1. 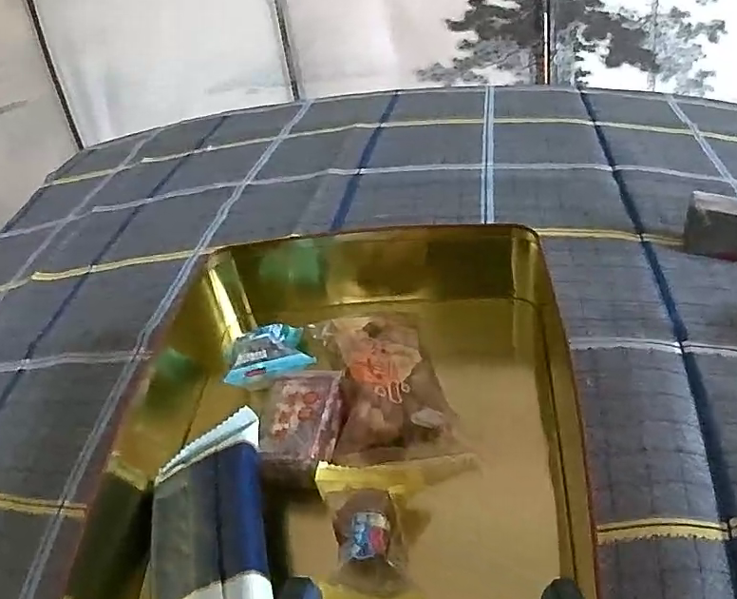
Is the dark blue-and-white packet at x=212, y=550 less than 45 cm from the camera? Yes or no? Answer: Yes
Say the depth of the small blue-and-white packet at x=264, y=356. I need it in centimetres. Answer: 27.0
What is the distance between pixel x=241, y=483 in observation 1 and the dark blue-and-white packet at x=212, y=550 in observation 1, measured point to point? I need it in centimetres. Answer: 2.9
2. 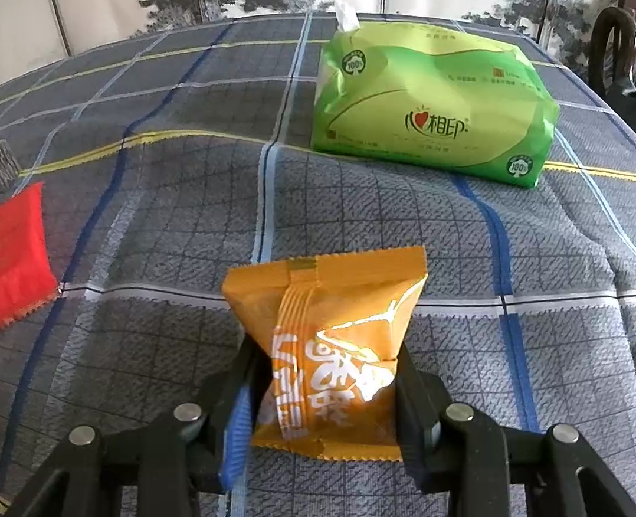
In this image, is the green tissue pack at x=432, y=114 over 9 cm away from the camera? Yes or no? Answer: Yes
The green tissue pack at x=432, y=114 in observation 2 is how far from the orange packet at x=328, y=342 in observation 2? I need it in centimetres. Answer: 12.7
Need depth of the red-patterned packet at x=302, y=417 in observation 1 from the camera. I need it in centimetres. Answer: 23.7
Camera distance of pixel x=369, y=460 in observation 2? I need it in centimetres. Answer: 9.6
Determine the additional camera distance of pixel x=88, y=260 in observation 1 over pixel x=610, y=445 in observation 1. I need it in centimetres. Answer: 22.6
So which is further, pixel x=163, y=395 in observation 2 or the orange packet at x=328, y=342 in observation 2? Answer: pixel x=163, y=395 in observation 2
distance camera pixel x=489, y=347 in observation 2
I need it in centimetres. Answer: 12.5
